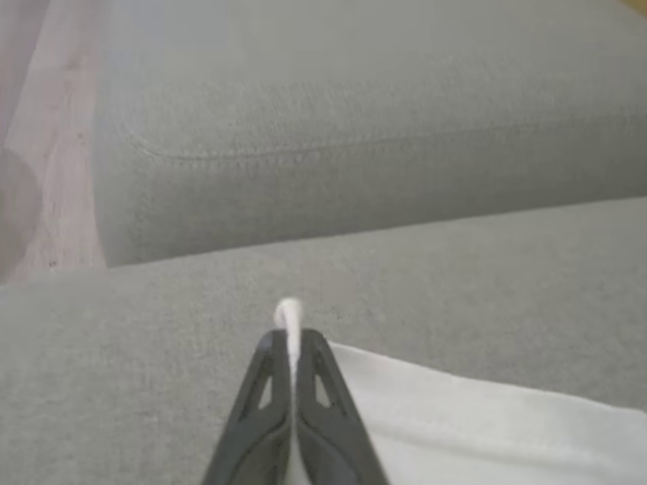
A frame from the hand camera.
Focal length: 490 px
Quick one: depth of pixel (64, 84)?
A. 110.5 cm
B. 60.9 cm
C. 33.6 cm
D. 18.5 cm
A

Estimate depth: pixel (66, 389).
A. 24.5 cm
B. 15.7 cm
B

Checking: how far is pixel (434, 76) from my camera right now?
A. 24.8 cm
B. 38.9 cm
B

distance from camera to pixel (351, 23)?
A. 23.7 cm
B. 13.2 cm
C. 42.6 cm
C

Need the closer of pixel (13, 358) and pixel (493, 253) to the camera.
A. pixel (493, 253)
B. pixel (13, 358)
B

Pixel (493, 253) is how far from pixel (453, 86)?
A. 36.4 cm
B. 20.6 cm
B

How far is pixel (453, 86) from where the picture was taken?
A. 57.3 cm
B. 38.6 cm
C. 84.9 cm
B

